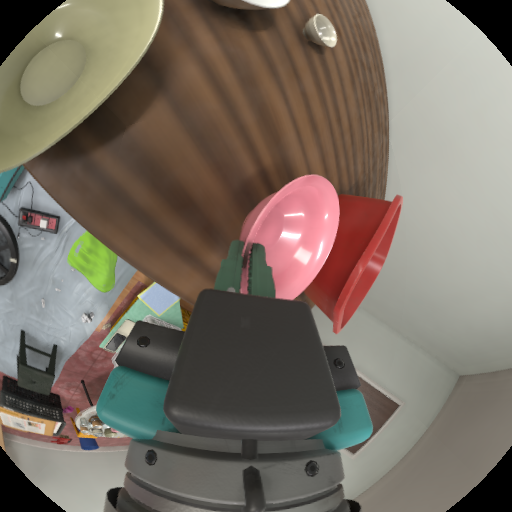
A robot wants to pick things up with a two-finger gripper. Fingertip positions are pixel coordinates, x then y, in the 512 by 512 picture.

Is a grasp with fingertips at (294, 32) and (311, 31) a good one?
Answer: Yes

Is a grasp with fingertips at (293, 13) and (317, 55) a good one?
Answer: Yes

